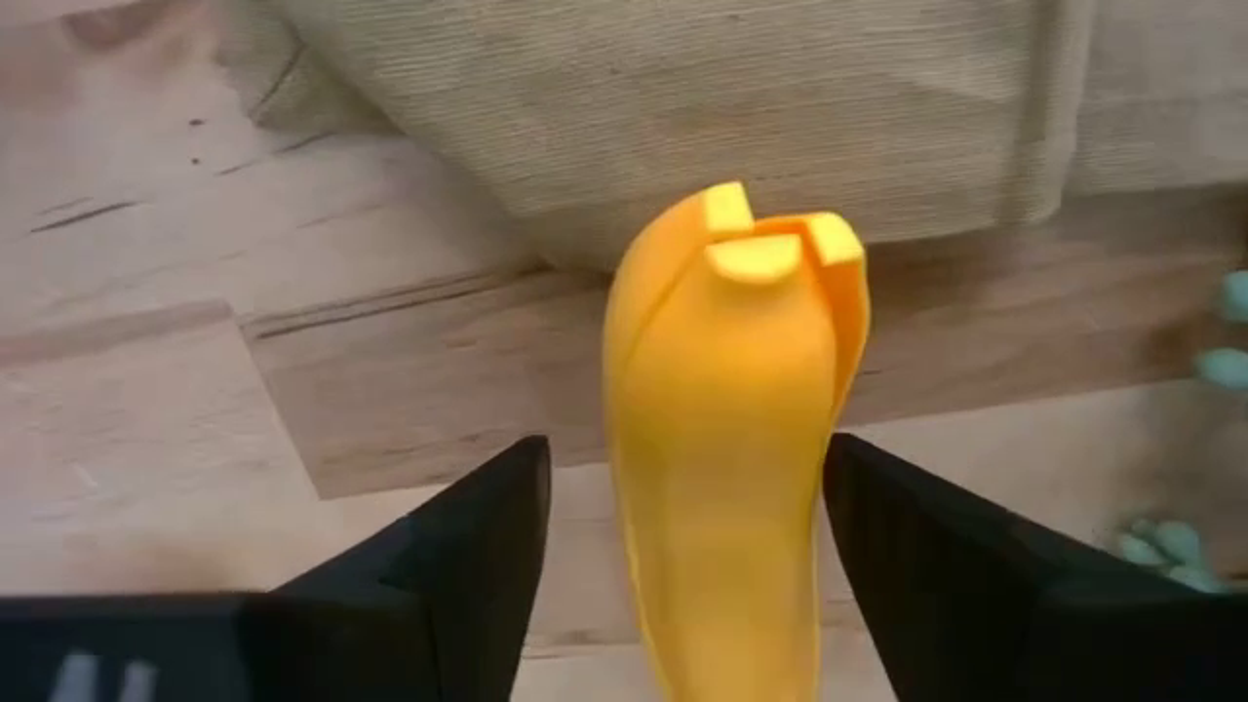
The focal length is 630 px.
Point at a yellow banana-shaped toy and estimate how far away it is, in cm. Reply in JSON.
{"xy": [738, 311], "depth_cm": 7.2}
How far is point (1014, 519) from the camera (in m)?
0.072
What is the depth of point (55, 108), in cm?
9.2
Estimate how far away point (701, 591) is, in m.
0.097
